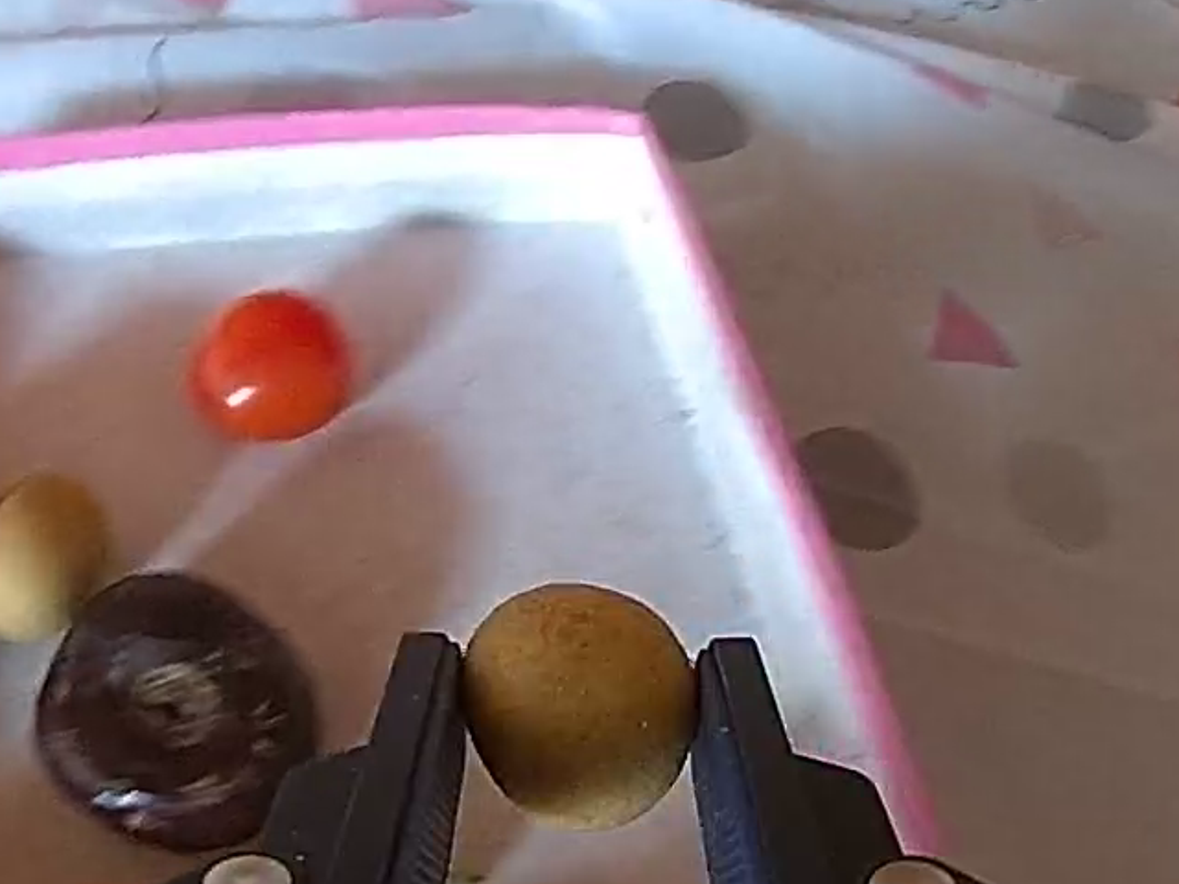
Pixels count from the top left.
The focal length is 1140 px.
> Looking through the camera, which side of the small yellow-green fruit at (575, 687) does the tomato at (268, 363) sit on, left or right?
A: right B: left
B
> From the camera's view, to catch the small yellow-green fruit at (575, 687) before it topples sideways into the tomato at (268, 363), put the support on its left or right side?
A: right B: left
B
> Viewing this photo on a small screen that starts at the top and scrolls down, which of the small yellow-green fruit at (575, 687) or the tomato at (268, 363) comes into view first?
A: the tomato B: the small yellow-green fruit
A
